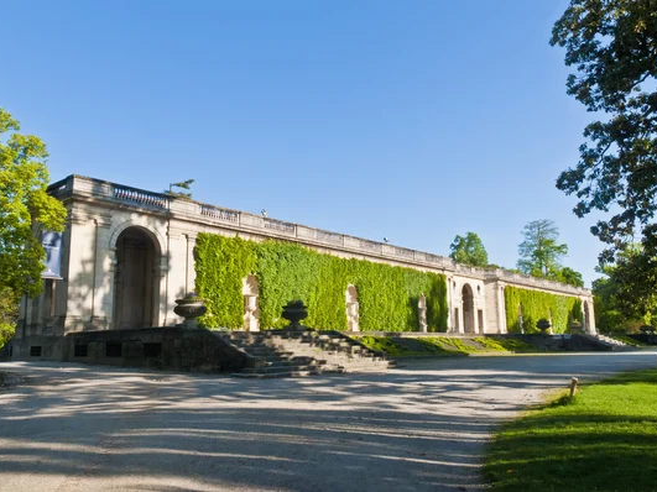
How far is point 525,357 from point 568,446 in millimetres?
22971

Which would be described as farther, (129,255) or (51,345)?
(129,255)

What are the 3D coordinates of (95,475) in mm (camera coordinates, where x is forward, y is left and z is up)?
(5179, 2306, -2275)

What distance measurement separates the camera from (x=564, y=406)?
922 centimetres

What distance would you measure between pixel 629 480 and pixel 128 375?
46.2ft

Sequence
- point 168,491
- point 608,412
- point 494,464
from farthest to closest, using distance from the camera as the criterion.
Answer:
point 608,412
point 494,464
point 168,491

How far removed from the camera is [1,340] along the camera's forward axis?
43.2ft

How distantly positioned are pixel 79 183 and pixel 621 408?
2320 centimetres

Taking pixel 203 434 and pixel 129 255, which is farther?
pixel 129 255

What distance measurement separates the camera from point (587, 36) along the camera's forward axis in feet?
38.2

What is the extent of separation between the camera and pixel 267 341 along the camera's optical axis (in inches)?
743

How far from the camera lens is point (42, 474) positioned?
5259mm

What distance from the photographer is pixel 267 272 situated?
31650 mm

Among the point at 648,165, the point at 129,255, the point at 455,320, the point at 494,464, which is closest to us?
the point at 494,464

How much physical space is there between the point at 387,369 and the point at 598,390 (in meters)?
8.59

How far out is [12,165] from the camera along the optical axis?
16.0 meters

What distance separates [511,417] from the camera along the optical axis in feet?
28.8

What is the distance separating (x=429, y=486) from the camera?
16.2 ft

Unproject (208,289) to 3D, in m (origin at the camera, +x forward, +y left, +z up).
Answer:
(28.53, 6.54, -2.39)

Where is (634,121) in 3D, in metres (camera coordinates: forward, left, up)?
(11.80, -6.82, 2.78)

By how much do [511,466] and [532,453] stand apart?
2.05 ft

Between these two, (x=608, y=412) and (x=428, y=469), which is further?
(x=608, y=412)

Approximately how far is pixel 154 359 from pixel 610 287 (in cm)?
1459
